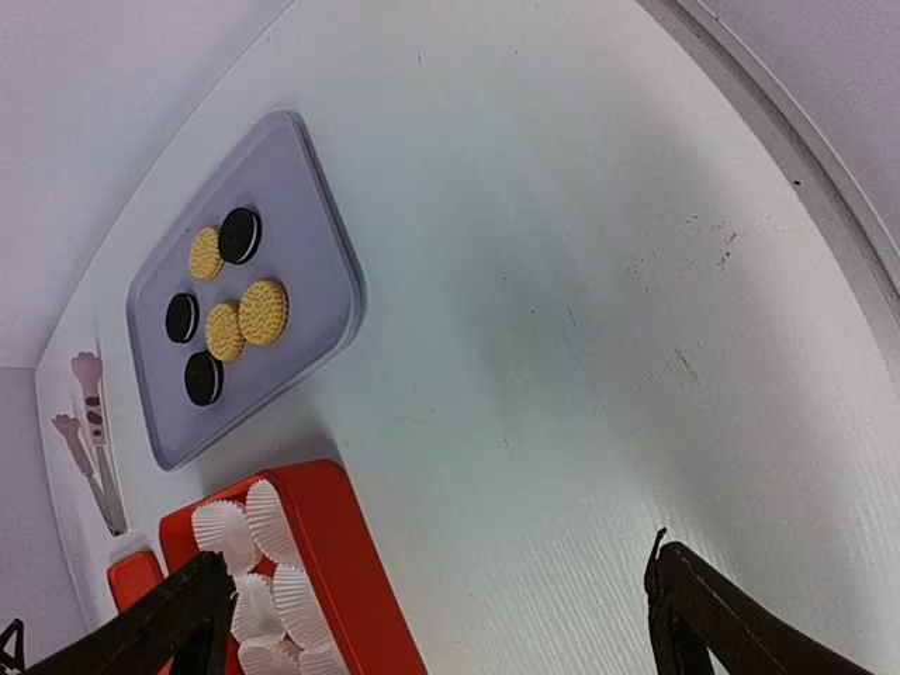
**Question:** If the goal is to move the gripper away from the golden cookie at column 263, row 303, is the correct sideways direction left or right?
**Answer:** right

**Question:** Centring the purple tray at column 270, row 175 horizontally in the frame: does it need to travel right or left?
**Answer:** right

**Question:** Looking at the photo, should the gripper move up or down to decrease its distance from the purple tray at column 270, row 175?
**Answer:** up

